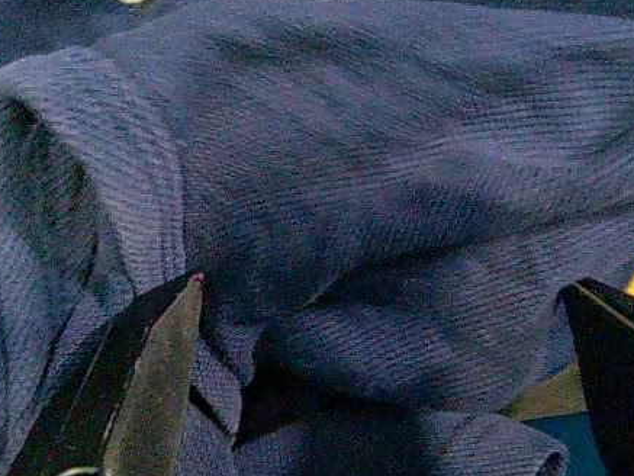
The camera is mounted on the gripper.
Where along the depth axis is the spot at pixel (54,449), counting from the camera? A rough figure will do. 7 cm
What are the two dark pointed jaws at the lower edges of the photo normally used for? They are used for gripping and holding objects.
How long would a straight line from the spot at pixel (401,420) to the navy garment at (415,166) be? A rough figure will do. 6 cm
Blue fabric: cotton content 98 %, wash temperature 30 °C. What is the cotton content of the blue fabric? 98 %
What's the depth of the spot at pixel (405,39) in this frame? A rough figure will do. 11 cm
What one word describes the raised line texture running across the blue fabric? Ribbed
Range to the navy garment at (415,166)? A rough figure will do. 11 cm
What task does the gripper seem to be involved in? It seems to be handling or picking up a piece of clothing.
